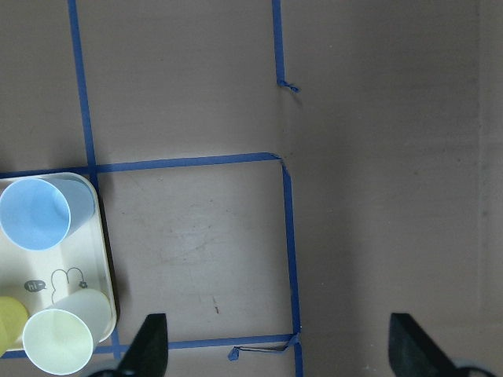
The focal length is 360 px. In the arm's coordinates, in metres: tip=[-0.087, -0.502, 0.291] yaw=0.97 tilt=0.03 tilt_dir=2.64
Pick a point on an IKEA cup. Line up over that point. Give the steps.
IKEA cup: pixel (12, 312)
Spot straight below the gripper: (266, 217)
Gap right in the image ≈ -0.314 m
Gap up in the image ≈ -0.110 m
Image right, in the arm's axes = (cos(yaw), sin(yaw)) = (cos(0.97), sin(0.97)) = (0.565, 0.825)
Image up, in the arm's axes = (-sin(yaw), cos(yaw)) = (-0.825, 0.565)
Move = gap right × image right + gap up × image up = -0.314 × (0.565, 0.825) + (-0.110) × (-0.825, 0.565) = (-0.087, -0.321) m
New position = tip + move = (-0.087, -0.502) + (-0.087, -0.321) = (-0.174, -0.823) m
Length of the move = √((-0.087)² + (-0.321)²) = 0.333 m
Lined up already (within 0.02 m)? 0.333 ≥ 0.02, so no
